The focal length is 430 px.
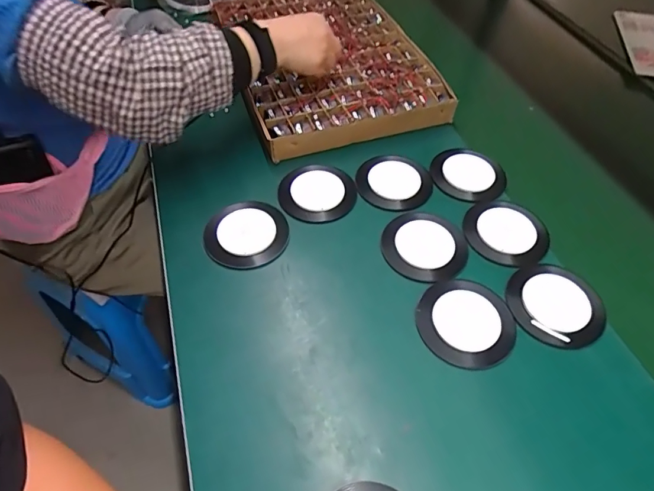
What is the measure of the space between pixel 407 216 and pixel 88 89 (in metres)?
0.379

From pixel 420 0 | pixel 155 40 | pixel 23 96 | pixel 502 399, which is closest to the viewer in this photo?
pixel 502 399

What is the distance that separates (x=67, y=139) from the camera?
2.084ft

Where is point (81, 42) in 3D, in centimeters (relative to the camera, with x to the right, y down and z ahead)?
(-24.7, -20.4, 43.4)

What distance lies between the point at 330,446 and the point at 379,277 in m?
0.188

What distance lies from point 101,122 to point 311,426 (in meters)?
0.391

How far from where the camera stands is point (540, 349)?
0.438m

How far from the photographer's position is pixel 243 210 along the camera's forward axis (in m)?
0.538

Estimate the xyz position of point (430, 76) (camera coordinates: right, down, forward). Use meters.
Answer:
(0.161, -0.264, 0.672)

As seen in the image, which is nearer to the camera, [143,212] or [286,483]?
[286,483]

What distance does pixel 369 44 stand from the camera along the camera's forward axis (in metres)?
0.723

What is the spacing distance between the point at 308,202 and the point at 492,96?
0.956m

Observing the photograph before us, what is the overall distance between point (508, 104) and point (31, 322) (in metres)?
1.713

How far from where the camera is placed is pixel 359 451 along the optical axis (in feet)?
1.248

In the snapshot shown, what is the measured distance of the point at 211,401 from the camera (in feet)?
1.324

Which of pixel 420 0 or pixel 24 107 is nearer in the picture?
pixel 24 107

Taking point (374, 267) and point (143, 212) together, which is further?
point (143, 212)

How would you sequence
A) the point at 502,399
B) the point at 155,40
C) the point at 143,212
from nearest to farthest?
the point at 502,399 < the point at 155,40 < the point at 143,212

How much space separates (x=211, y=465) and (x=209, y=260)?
0.717 ft

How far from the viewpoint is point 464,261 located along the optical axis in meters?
0.503

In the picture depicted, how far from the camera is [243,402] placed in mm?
404

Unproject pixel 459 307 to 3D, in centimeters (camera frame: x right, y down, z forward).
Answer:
(14.1, 6.6, 45.9)

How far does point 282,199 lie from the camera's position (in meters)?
0.554
